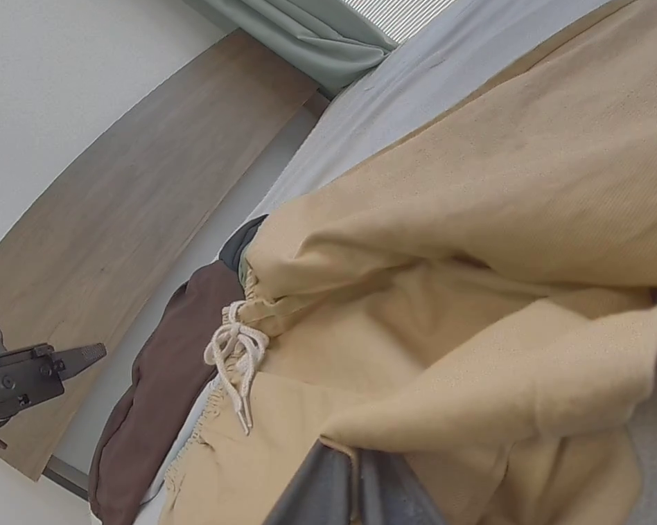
At what distance from the camera does the spot at pixel (308, 170) appear? Tell me briefly.
Seen from the camera, the spot at pixel (308, 170) lies at a depth of 26.1 in.
Check whether the distance from the camera to the spot at pixel (644, 95) is below 2 in. Reply YES or NO.
NO
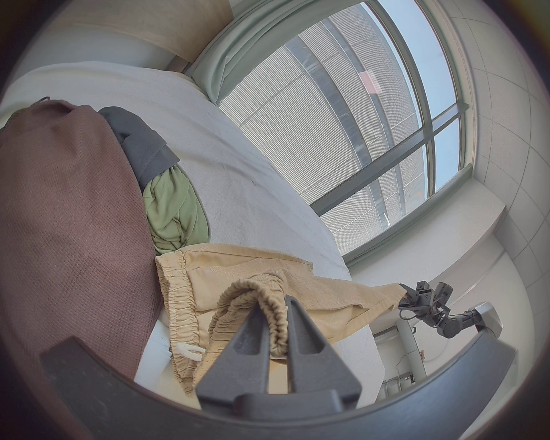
At what distance from the camera does the spot at pixel (155, 257) appear? Tell me briefly.
Seen from the camera, the spot at pixel (155, 257) lies at a depth of 5.0 in.
Check whether the distance from the camera to the spot at pixel (308, 182) is below 20 in. Reply YES or NO.
NO
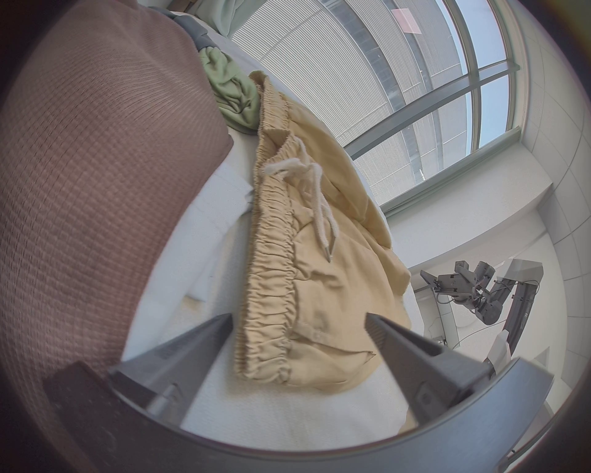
At what distance from the camera does the spot at pixel (311, 293) appear? Tell me briefly.
Seen from the camera, the spot at pixel (311, 293) lies at a depth of 4.0 in.
Check whether the distance from the camera to the spot at pixel (358, 334) is below 10 in. Reply YES or NO.
YES
